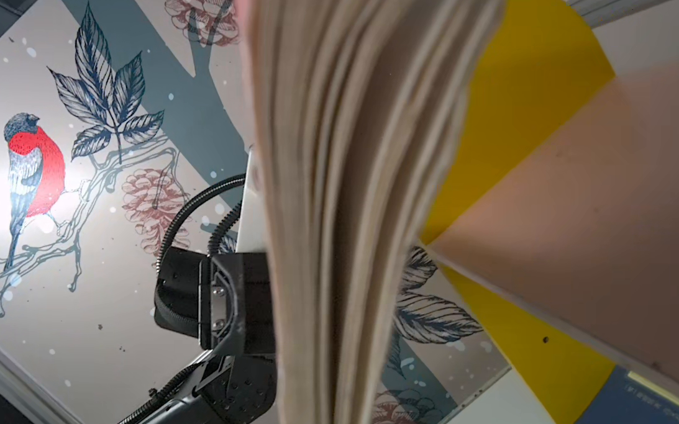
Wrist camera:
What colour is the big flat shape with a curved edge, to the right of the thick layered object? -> Yellow
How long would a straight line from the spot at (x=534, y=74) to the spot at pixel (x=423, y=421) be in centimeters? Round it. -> 68
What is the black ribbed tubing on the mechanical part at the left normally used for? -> It is normally used to protect and guide cables or wires.
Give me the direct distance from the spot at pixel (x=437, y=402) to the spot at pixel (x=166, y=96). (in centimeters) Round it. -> 73
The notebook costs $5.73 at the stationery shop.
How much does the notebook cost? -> The notebook costs $5.73.
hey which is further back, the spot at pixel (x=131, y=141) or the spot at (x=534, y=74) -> spot at pixel (x=131, y=141)
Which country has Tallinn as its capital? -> Estonia
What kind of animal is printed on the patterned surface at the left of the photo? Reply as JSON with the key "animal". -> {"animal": "bird"}
